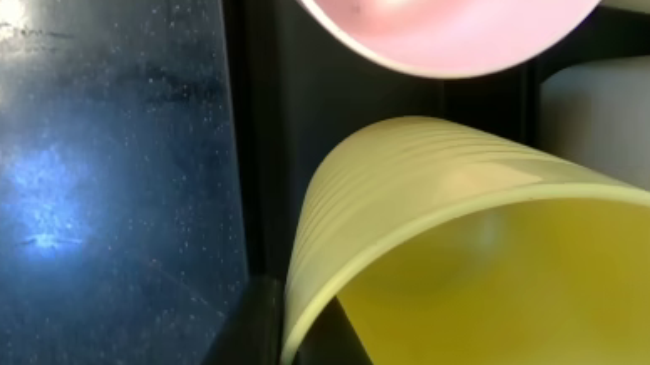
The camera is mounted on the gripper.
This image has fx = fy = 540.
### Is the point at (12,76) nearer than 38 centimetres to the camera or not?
yes

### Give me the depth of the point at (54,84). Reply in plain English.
Somewhere near 17.6 centimetres.

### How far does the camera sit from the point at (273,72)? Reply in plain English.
I'd estimate 19.1 centimetres.

